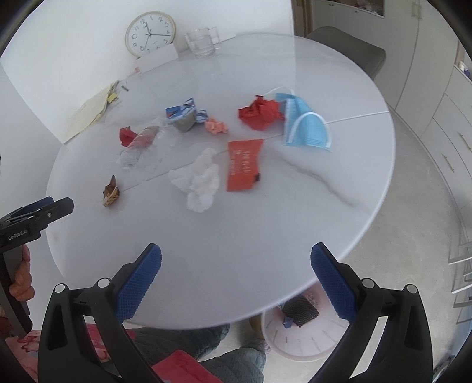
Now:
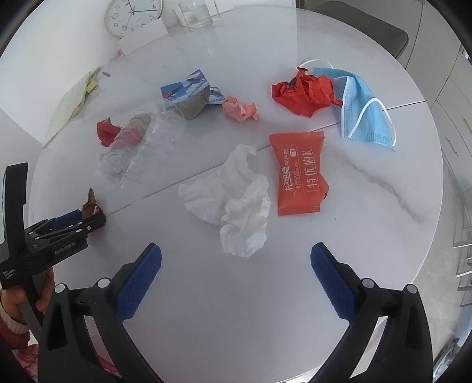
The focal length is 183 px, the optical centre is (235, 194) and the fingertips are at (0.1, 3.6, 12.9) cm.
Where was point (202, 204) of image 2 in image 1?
[180, 180]
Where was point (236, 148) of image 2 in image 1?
[205, 149]
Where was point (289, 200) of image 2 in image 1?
[232, 181]
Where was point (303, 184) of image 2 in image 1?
[240, 170]
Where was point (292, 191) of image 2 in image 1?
[234, 175]
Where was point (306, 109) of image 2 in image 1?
[260, 124]
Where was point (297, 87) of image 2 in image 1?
[254, 109]
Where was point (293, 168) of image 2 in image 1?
[236, 161]
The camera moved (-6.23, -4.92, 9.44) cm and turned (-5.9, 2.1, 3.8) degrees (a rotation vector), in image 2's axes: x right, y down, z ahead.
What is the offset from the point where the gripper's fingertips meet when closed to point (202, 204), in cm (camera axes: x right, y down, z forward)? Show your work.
Same point in image 1: (180, 180)
Lens distortion: small
With the camera's turn undone = (180, 180) rotated by (5.9, -2.1, -3.8) degrees = (170, 165)
Shift in y = 165 − 204 = -39 px
Pixels from centre = 165 − 194 = -29 px
Depth = (focal length × move down − pixels from centre × move ahead) / shift = (183 × (-4.92) − (-29) × 9.44) / (-39) = (-900.36 − (-273.76)) / (-39) = -626.6 / (-39) = 16.1 cm
Right of the camera = (x − centre x) × depth / focal length = (202 − 235) × 16.1 / 183 = -2.9 cm
Down from the camera = (y − centre y) × depth / focal length = (204 − 194) × 16.1 / 183 = 0.9 cm
Offset = (right, down, depth) − fingertips = (-2.9, 0.9, 16.1) − (0.1, 3.6, 12.9) = (-3.0, -2.7, 3.2) cm
Would closing now pinch that exact spot? no
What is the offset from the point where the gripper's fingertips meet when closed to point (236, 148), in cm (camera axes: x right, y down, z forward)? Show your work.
Same point in image 1: (205, 149)
Lens distortion: small
With the camera's turn undone = (205, 149) rotated by (5.9, -2.1, -3.8) degrees = (193, 130)
Shift in x = 193 − 236 = -43 px
Pixels from centre = 193 − 235 = -42 px
Depth = (focal length × move right − pixels from centre × move ahead) / shift = (183 × (-6.23) − (-42) × 9.44) / (-43) = (-1140.09 − (-396.48)) / (-43) = -743.61 / (-43) = 17.3 cm
Right of the camera = (x − centre x) × depth / focal length = (236 − 235) × 17.3 / 183 = 0.1 cm
Down from the camera = (y − centre y) × depth / focal length = (148 − 194) × 17.3 / 183 = -4.3 cm
Offset = (right, down, depth) − fingertips = (0.1, -4.3, 17.3) − (0.1, 3.6, 12.9) = (0.0, -7.9, 4.4) cm
Would closing now pinch that exact spot? no
